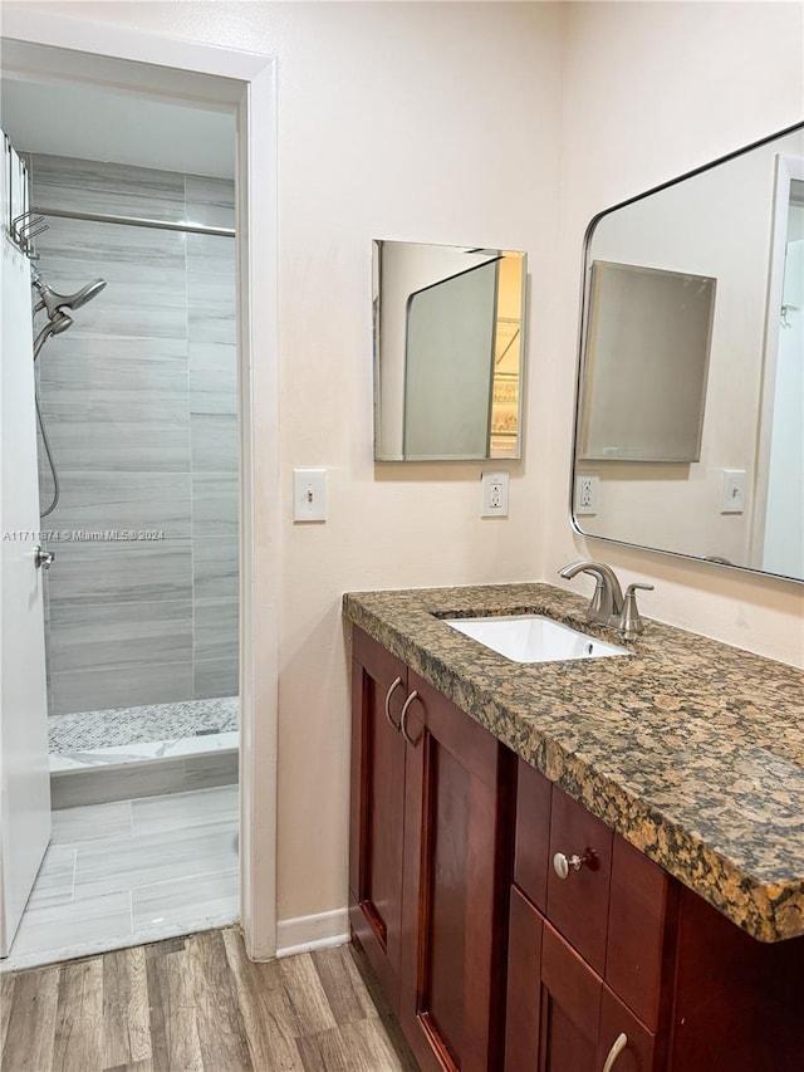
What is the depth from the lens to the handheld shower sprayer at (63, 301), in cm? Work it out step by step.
Opposite edges: (32, 284), (105, 287)
True size across the line of sight: about 27.1 cm
Size in the image = sqrt((105 - 32)^2 + (287 - 284)^2) = 73 px
Focal length: about 750 px
Distance from the camera = focal length * true size / size in the image = 750 * 27.1 / 73 = 278.4 cm
